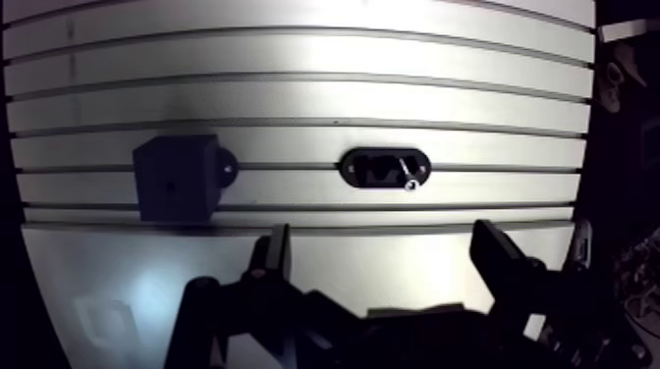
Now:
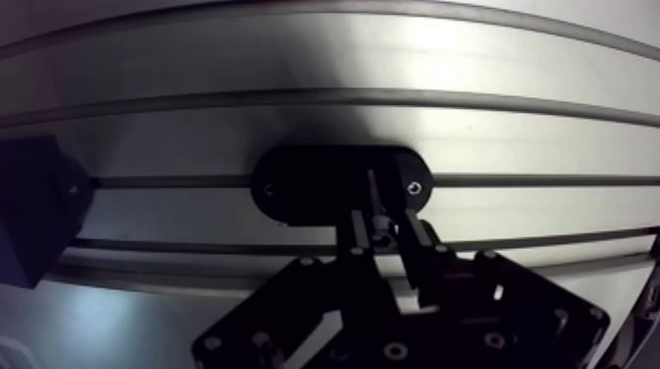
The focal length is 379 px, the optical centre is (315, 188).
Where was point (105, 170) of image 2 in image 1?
[248, 158]
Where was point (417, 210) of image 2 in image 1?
[422, 183]
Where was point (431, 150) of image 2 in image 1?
[431, 151]
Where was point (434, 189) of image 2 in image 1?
[432, 172]
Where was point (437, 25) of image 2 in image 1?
[433, 88]
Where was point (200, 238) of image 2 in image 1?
[304, 202]
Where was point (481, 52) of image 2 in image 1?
[454, 101]
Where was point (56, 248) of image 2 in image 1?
[214, 203]
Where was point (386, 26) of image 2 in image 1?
[409, 88]
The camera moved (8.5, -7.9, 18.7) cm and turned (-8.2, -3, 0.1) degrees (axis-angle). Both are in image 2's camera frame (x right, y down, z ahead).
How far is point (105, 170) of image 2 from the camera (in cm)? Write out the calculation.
Same point in image 1: (248, 158)
Lens distortion: too large to triangulate
Estimated depth: about 21.7 cm
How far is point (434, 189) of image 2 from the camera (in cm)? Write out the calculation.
Same point in image 1: (432, 172)
Lens distortion: small
Corrected for the turn = (432, 172) rotated by (8.2, 3, -0.1) degrees = (456, 116)
Parallax in y = 116 - 189 = -73 px
Pixels from centre = 116 - 188 = -72 px
Depth = (focal length * move down - pixels from centre * move ahead) / parallax = (379 * (-7.9) - (-72) * 18.7) / (-73) = (-2994.1 - (-1346.4)) / (-73) = -1647.7 / (-73) = 22.6 cm
